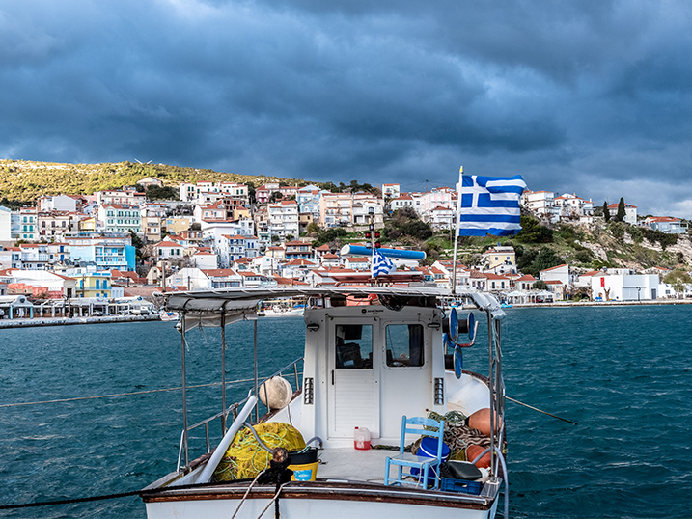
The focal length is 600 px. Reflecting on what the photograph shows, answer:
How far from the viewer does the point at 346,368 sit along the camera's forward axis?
814cm

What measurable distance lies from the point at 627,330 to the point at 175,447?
1776 inches

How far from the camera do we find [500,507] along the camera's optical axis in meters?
9.34

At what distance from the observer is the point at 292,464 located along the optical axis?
20.1 ft

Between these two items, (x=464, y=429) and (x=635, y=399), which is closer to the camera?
(x=464, y=429)

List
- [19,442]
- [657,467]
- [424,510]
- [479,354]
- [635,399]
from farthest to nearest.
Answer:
[479,354] > [635,399] > [19,442] > [657,467] > [424,510]

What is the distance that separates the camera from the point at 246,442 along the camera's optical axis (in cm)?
665

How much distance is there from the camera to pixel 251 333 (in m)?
63.1

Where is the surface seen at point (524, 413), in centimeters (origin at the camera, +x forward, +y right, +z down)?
(1726, 523, 451)

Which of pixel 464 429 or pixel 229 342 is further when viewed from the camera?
pixel 229 342

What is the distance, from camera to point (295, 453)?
632 centimetres

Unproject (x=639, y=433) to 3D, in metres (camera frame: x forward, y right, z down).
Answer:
(14.53, 7.27, 4.32)

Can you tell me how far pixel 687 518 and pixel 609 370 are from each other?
1804 cm

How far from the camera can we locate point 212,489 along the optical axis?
5301 millimetres

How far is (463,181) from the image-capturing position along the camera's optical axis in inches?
338

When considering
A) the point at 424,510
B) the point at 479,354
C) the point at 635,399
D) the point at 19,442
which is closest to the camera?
the point at 424,510

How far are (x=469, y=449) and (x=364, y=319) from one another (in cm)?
216

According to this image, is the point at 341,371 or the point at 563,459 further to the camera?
the point at 563,459

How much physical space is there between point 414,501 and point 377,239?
269 inches

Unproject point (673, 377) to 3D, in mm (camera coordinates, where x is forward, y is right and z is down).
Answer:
(23712, 13259, 4796)

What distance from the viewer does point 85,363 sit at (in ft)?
119

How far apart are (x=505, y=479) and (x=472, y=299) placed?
6.64 ft

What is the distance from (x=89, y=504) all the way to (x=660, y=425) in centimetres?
1358
